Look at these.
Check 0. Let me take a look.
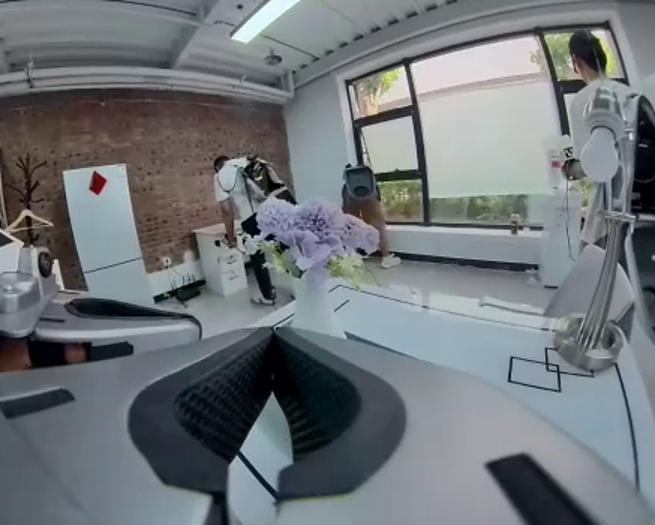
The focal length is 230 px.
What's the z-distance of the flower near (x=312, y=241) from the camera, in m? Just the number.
0.24

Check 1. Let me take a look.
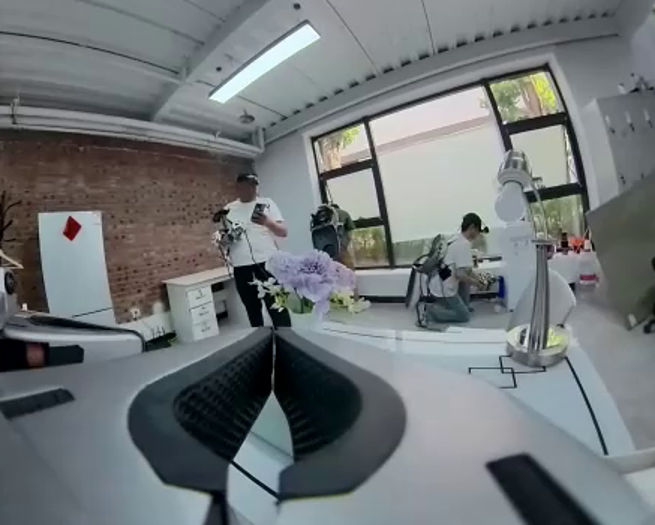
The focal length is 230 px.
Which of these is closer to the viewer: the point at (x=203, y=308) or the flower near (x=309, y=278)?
flower near (x=309, y=278)

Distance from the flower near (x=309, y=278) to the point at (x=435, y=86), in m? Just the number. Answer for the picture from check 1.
3.11

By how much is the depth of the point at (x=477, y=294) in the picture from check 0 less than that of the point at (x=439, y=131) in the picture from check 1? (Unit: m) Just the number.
0.49

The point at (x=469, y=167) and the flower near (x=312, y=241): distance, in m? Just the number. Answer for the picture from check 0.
2.91

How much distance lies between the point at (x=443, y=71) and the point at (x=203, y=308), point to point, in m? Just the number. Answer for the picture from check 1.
3.86

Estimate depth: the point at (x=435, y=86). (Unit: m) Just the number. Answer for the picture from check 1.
2.18

